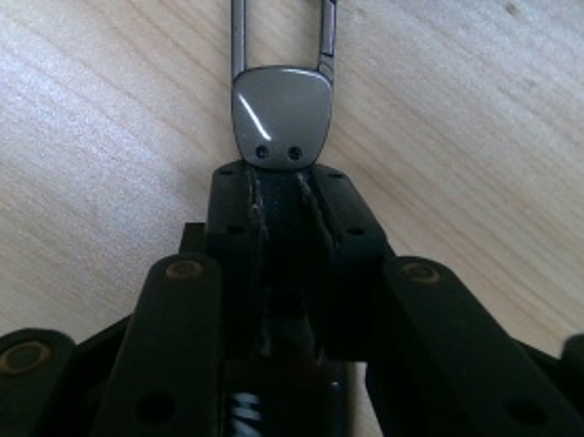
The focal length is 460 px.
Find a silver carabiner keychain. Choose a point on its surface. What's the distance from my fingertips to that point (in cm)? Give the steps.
Where the fingertips would meet: pixel (274, 211), depth ≈ 11.2 cm
Silver carabiner keychain: pixel (280, 106), depth ≈ 8.1 cm
Forward = object depth − fingertip depth = 8.1 − 11.2 = -3.1 cm
Right of the fingertips ≈ -0.1 cm
Down from the fingertips ≈ -2.1 cm
Total distance = √(forward² + right² + down²) = √((-3.1)² + (-0.1)² + (-2.1)²) = 3.7 cm
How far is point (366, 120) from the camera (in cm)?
10.3
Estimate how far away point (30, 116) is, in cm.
10.2
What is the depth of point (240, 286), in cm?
7.5
